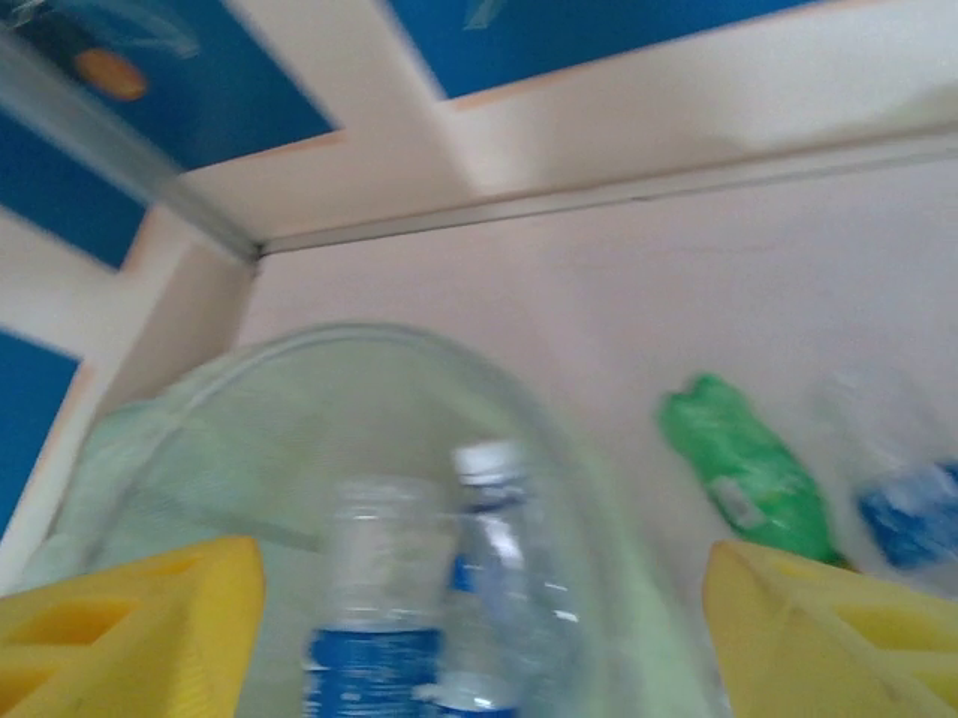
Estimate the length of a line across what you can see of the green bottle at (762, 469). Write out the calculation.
Actual size: about 5.8 cm
Endpoints: (715, 506), (788, 450)
Size in pixels = sqrt((788 - 715)^2 + (506 - 450)^2) = 92 px
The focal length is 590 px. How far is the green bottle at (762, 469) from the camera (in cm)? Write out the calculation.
Distance from the camera = focal length * actual size / size in pixels = 590 * 5.8 / 92 = 37.2 cm
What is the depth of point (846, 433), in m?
0.37
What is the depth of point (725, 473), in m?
0.38
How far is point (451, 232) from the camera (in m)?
0.66
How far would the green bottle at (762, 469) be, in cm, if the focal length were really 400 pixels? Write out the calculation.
Distance from the camera = focal length * actual size / size in pixels = 400 * 5.8 / 92 = 25.2 cm
